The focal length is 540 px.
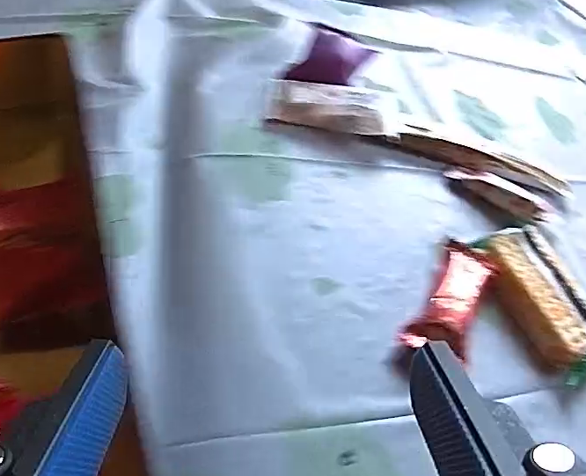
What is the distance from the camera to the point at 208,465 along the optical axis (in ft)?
0.656

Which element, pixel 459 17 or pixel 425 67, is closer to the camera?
pixel 425 67

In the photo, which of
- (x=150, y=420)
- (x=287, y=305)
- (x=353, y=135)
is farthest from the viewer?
(x=353, y=135)

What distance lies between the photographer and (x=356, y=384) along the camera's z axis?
0.238m

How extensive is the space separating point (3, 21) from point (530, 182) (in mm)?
433

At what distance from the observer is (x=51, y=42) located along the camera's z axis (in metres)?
0.280

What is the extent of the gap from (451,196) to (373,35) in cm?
20.1

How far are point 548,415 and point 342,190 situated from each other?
17.6 cm

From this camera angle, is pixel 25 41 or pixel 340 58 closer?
pixel 25 41

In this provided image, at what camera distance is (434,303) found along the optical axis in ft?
0.856

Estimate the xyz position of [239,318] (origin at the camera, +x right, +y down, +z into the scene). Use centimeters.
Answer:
(-2.4, 3.7, 24.8)

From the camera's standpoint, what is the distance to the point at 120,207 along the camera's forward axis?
276 mm

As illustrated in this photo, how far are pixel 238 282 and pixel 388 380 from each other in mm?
85

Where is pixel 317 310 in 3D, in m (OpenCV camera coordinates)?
(0.012, 0.035, 0.260)

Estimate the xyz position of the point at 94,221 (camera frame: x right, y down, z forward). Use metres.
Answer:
(-0.079, -0.006, 0.206)

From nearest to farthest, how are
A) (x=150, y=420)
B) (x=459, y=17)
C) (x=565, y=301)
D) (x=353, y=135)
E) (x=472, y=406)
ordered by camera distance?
(x=472, y=406), (x=150, y=420), (x=565, y=301), (x=353, y=135), (x=459, y=17)

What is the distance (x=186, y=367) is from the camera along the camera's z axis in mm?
226

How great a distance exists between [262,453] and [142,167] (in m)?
0.173

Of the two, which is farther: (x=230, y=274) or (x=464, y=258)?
(x=464, y=258)

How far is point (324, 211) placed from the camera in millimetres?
306

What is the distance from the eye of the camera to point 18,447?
0.074m

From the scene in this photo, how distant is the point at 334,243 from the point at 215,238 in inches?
2.55

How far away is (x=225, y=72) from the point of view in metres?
0.371
